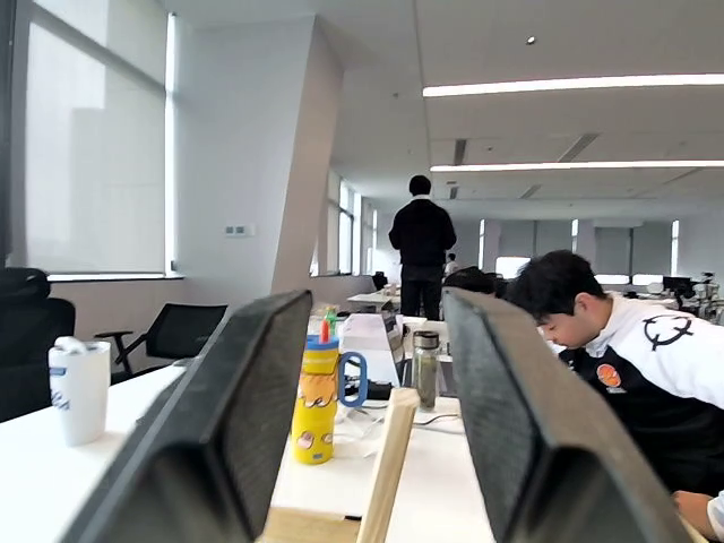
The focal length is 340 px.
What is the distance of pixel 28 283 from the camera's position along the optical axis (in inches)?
56.61

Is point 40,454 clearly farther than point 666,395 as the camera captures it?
No

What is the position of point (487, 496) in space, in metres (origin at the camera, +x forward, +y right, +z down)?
(0.070, 0.024, 0.042)

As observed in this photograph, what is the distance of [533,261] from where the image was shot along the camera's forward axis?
3.006ft

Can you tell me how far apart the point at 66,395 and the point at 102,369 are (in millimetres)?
63

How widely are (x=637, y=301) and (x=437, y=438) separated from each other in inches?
25.04

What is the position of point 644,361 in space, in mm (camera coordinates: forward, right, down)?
(774, 619, 166)

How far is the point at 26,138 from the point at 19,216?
39.3 centimetres

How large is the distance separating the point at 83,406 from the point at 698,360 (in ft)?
3.779

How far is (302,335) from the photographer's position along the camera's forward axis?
9.1 centimetres

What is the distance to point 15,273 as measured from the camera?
1.411 m

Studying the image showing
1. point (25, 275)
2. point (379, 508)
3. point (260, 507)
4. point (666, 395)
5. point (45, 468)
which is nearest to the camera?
point (260, 507)

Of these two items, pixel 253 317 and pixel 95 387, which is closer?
pixel 253 317

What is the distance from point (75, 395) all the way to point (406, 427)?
636 millimetres

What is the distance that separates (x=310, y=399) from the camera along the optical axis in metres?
0.560

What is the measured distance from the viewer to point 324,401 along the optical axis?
1.858 feet

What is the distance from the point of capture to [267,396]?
0.224 ft

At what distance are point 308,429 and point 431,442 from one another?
25.1cm

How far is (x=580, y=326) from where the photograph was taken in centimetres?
86.9

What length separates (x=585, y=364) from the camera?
928 mm

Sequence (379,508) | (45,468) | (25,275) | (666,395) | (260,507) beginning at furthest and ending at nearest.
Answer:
1. (25,275)
2. (666,395)
3. (45,468)
4. (379,508)
5. (260,507)

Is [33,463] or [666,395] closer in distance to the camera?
[33,463]

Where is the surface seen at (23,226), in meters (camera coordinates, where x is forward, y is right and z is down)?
(1.719, -1.747, -0.308)
